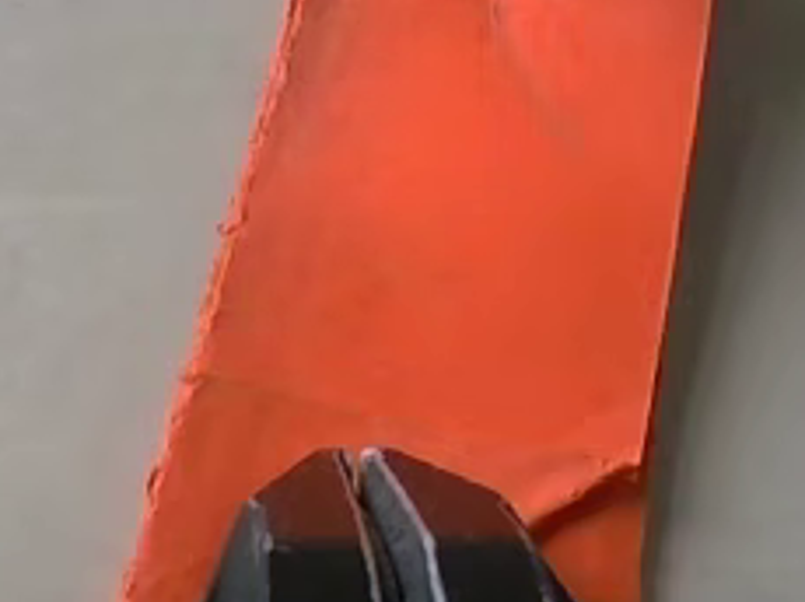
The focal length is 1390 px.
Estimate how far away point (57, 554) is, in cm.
10.7
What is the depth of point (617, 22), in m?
0.12
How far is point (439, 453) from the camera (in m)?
0.11
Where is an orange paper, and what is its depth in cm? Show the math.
Position in the image: (446, 250)
Edges: (237, 203), (664, 328)
Size in pixels = √((664 − 237)² + (328 − 203)²) = 445 px
Real size ≈ 3.8 cm
Depth = focal length × real size ÷ size in pixels = 1390 × 3.8 ÷ 445 = 11.9 cm
